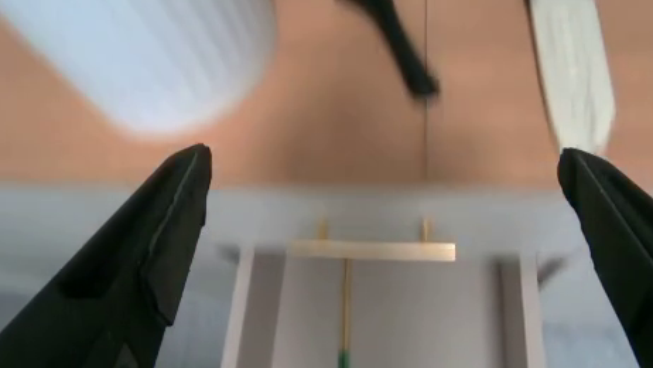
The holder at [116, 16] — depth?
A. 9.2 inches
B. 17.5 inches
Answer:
A. 9.2 inches
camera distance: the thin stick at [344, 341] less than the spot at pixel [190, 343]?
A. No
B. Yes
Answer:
B. Yes
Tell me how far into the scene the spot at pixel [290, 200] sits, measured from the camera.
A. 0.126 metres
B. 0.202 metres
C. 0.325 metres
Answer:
C. 0.325 metres
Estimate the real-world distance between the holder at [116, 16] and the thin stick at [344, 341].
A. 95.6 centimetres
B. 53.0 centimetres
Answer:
B. 53.0 centimetres
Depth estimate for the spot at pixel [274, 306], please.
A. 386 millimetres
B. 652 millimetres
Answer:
B. 652 millimetres
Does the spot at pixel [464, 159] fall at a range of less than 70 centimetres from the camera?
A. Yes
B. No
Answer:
A. Yes
